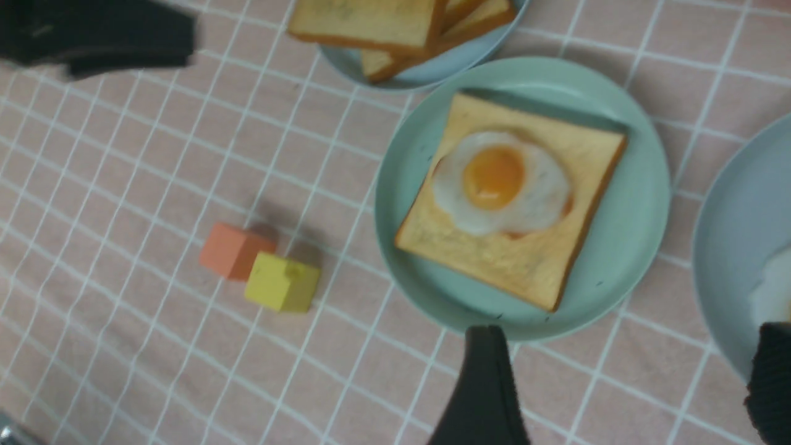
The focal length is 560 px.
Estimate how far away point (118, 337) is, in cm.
49.0
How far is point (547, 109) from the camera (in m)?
0.371
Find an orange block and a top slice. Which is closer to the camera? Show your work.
Orange block: pixel (235, 245), depth ~ 41.3 cm
Top slice: pixel (391, 25), depth ~ 37.2 cm
Depths: 37.2 < 41.3
Answer: top slice
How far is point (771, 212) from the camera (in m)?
0.307
